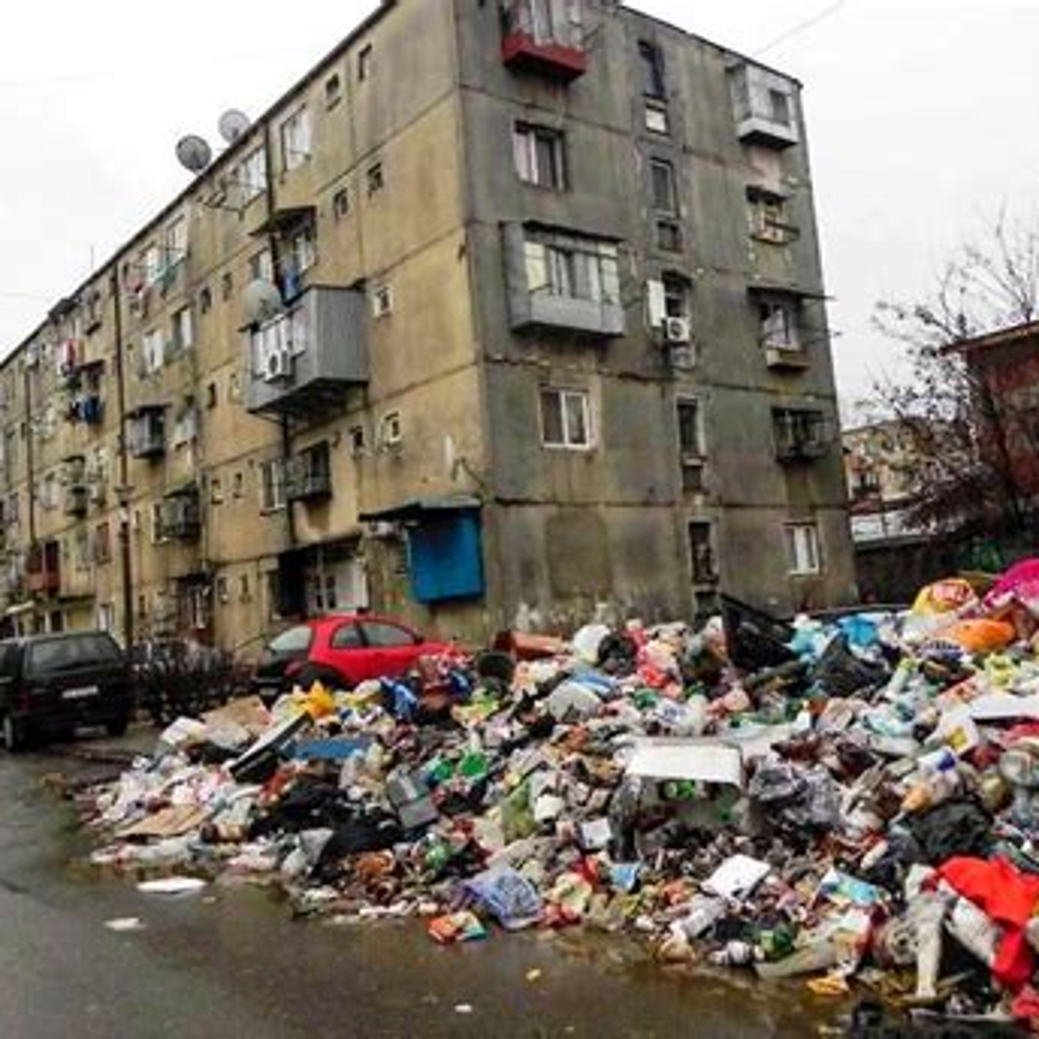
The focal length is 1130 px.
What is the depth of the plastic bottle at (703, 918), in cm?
575.0
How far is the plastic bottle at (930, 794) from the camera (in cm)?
598.0
